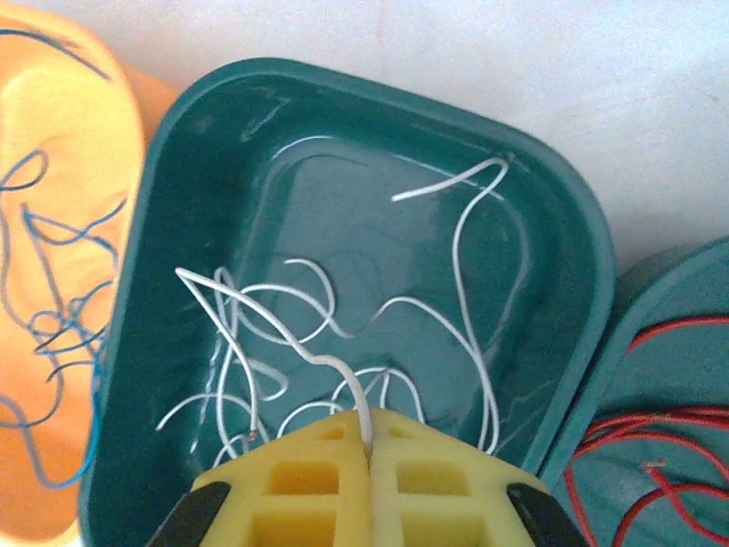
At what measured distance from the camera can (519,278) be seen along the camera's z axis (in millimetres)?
193

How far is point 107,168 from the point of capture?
0.789ft

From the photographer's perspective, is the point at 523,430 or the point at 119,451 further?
the point at 119,451

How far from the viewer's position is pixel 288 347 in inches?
8.96

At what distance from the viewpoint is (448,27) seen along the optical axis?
0.190 meters

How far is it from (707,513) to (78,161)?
35.1 centimetres

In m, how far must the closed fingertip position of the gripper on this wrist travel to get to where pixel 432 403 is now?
0.127

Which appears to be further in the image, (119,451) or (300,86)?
(119,451)

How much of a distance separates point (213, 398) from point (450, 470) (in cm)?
19.7

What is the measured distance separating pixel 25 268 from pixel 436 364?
0.249 m

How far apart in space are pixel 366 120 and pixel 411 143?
0.081 ft

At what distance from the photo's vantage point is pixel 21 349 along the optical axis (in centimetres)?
27.8

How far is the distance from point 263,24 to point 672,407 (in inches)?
9.87

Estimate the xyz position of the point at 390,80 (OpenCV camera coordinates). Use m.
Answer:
(0.012, -0.086, 0.200)

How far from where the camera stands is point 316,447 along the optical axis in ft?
0.245

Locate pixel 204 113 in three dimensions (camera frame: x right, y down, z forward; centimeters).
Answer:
(-5.6, -5.7, 15.8)

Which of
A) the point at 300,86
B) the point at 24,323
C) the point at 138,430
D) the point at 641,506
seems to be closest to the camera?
the point at 300,86

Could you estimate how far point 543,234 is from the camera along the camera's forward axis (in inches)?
7.05

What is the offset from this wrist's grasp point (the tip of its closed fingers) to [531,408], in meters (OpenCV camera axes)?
(0.058, 0.013, 0.061)

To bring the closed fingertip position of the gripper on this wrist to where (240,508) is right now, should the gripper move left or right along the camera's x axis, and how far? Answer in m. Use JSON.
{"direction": "left", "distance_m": 0.017}

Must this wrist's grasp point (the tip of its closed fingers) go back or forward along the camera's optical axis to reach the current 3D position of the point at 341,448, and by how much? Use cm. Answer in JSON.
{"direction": "back", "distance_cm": 2.0}

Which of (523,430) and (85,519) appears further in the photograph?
(85,519)

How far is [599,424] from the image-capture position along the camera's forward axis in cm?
19.1

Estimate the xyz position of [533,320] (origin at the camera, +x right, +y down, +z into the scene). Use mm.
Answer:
(70, 19, 182)

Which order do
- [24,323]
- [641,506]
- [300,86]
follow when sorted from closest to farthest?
[300,86] < [641,506] < [24,323]

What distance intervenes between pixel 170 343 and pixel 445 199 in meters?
0.141

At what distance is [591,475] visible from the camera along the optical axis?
0.657ft
